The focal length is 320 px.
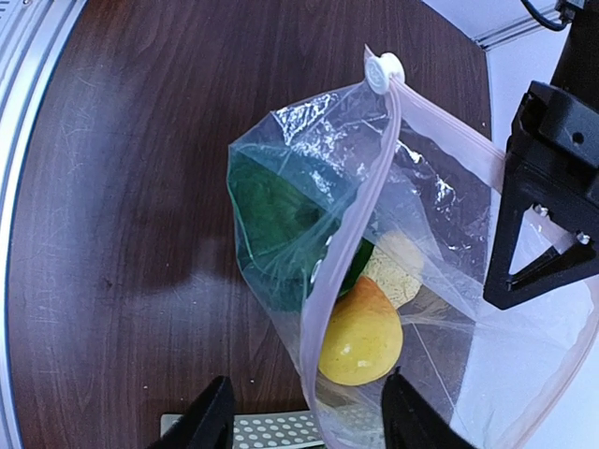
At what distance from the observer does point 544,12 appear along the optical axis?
1.429 feet

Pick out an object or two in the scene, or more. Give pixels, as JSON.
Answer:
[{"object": "pinkish zipper", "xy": [348, 253]}]

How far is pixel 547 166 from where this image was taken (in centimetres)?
8.1

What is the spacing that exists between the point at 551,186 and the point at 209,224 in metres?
0.29

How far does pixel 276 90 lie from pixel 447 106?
1.038 ft

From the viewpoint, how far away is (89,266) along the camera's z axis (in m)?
0.25

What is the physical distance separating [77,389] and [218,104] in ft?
1.11

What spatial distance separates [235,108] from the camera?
0.32 meters

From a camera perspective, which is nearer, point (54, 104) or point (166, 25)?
point (54, 104)

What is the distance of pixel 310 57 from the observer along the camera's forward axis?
36.3 centimetres

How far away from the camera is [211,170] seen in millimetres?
310

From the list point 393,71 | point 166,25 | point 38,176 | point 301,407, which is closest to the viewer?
point 393,71

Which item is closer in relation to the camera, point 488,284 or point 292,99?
point 488,284

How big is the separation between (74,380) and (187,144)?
0.27 m

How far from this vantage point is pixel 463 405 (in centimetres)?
51.0

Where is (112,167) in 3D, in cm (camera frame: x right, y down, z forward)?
(-18.4, -5.2, 26.4)

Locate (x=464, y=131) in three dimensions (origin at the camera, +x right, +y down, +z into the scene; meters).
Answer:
(0.058, -0.033, 0.102)

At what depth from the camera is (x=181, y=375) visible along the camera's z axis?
0.952 ft
